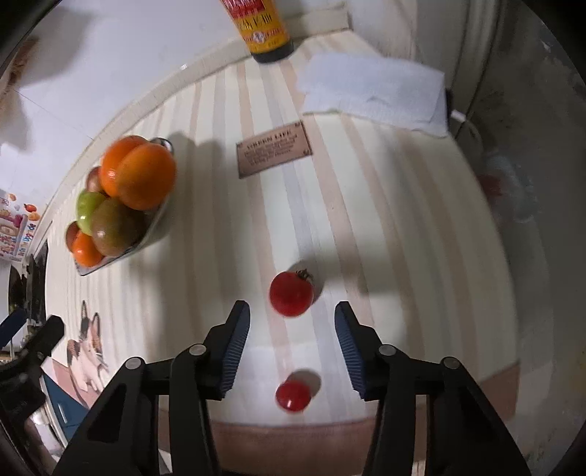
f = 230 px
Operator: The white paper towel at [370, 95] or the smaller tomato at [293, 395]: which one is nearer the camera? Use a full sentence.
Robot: Of the white paper towel at [370, 95] and the smaller tomato at [293, 395], the one in front from the camera's view is the smaller tomato.
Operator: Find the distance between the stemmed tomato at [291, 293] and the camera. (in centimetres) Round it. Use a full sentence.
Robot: Seen from the camera, the stemmed tomato at [291, 293] lies at a depth of 15 cm.
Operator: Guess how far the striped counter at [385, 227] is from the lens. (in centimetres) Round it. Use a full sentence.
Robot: The striped counter at [385, 227] appears at a camera distance of 16 cm.
